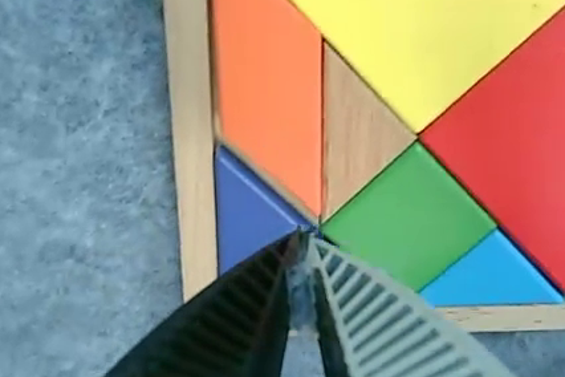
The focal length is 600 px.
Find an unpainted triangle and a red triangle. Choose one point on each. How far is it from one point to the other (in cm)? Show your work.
Unpainted triangle: pixel (364, 134), depth ≈ 15.7 cm
Red triangle: pixel (517, 140), depth ≈ 16.1 cm
Offset in the image plane ≈ 4.2 cm
Depth offset = 16.1 - 15.7 = 0.4 cm
Straight-line distance = sqrt(offset in the image plane^2 + depth offset^2) = sqrt(4.2^2 + 0.4^2) = 4.2 cm
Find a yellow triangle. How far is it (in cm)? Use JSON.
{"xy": [423, 8], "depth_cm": 14.7}
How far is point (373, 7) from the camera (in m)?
0.146
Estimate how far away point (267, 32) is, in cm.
14.8
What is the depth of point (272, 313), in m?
0.108
